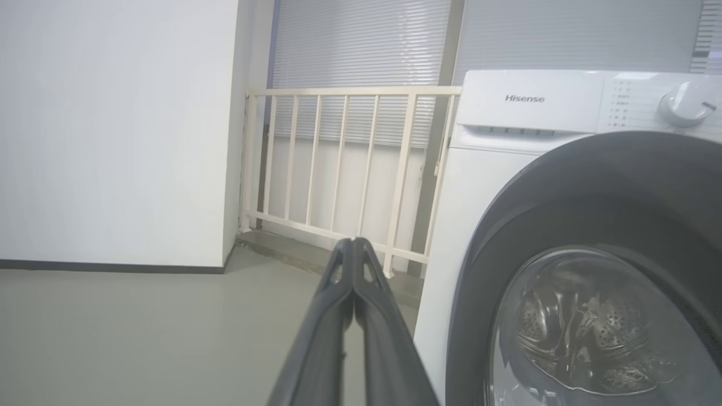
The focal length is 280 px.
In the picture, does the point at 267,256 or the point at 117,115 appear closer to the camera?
the point at 117,115

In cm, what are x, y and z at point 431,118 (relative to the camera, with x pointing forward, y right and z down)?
(131.0, 33.8, -36.7)

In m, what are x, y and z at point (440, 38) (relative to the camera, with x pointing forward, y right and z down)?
(1.284, 0.379, -0.734)

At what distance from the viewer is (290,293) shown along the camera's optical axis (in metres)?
1.291

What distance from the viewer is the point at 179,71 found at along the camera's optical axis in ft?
4.079

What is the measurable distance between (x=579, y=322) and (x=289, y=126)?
1570 millimetres

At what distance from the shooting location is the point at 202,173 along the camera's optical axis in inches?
53.37

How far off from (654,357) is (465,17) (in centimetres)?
133.6

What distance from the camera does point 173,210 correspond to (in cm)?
134.8

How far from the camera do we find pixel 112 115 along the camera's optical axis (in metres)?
1.200

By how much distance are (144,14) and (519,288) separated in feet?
5.485

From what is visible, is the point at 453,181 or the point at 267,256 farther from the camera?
the point at 267,256

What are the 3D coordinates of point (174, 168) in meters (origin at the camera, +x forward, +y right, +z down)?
(1.314, -0.880, -0.131)

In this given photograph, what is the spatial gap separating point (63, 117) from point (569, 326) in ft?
6.057

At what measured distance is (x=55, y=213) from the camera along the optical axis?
120.3 centimetres

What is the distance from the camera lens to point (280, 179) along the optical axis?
171.2 cm

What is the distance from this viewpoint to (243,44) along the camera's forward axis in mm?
1428

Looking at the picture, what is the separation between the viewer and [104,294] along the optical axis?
3.631 feet

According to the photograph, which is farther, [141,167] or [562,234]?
[141,167]

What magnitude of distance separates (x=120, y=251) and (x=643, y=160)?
181.2 centimetres

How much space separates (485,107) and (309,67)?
141.5 centimetres
